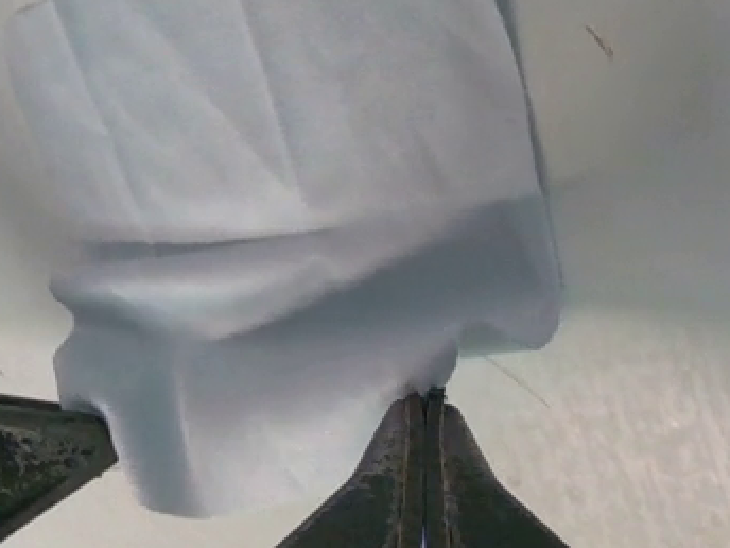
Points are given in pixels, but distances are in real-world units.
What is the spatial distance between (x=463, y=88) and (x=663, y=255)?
0.144 ft

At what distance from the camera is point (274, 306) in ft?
0.67

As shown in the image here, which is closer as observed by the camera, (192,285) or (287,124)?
(287,124)

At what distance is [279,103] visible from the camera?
184 millimetres

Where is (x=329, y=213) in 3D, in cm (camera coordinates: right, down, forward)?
(-0.7, -1.2, 18.5)

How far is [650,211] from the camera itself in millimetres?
143

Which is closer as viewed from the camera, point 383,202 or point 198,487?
point 383,202

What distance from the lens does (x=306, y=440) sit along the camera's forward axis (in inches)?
8.23

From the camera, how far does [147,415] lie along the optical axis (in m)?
0.23

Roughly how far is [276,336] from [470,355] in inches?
1.95

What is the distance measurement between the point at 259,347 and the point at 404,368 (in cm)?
4.1

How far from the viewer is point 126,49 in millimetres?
206

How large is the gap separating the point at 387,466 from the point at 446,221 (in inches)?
2.64

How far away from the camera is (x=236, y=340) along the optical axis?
215 millimetres

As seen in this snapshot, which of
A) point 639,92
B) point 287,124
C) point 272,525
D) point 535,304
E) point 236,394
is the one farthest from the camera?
point 272,525

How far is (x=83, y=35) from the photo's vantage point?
0.698 feet

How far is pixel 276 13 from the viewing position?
0.579 feet

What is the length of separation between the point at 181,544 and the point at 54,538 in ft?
0.23

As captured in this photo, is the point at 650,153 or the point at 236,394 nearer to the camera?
the point at 650,153

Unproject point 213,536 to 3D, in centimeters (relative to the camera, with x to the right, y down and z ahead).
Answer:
(-4.3, 7.4, 25.9)

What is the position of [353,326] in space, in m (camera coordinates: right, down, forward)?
(-0.002, 0.011, 0.191)

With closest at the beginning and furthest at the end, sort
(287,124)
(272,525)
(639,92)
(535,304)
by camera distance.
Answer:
1. (639,92)
2. (535,304)
3. (287,124)
4. (272,525)

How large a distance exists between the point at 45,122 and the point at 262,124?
0.242 feet
